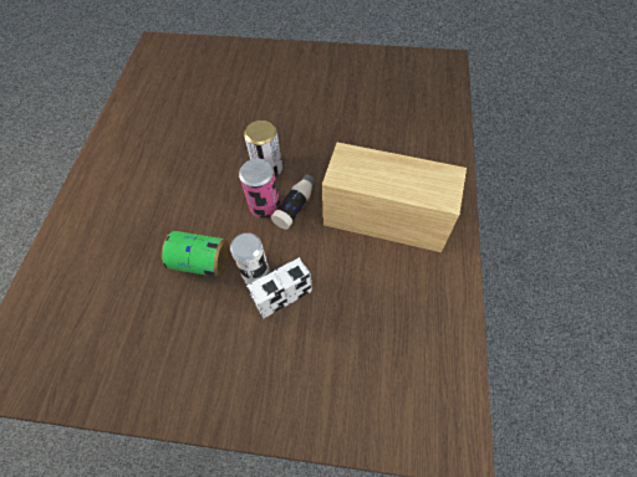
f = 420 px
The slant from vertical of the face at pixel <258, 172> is 90 degrees.
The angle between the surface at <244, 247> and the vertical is 90 degrees.
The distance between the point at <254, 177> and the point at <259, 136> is 0.103 metres.
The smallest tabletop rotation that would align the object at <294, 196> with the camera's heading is 33 degrees.
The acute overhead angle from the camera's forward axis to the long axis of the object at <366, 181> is 71 degrees.
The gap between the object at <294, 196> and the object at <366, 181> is 0.041 metres.
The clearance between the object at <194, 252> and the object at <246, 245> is 0.038 metres.
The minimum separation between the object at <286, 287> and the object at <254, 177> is 0.148 metres.
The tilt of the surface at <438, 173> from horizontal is 0 degrees.
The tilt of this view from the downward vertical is 29 degrees.
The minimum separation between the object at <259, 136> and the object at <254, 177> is 0.036 metres.
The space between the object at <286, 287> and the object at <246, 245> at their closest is 0.013 metres.
